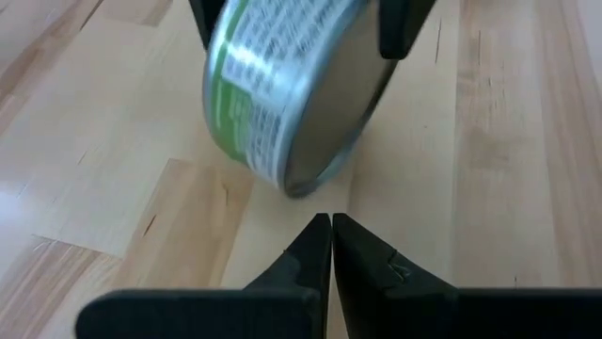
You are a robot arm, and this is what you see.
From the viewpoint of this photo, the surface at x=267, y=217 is 5.3 in away.
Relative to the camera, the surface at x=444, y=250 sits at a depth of 5.1 in.
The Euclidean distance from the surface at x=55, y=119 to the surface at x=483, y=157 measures 8.5 in.
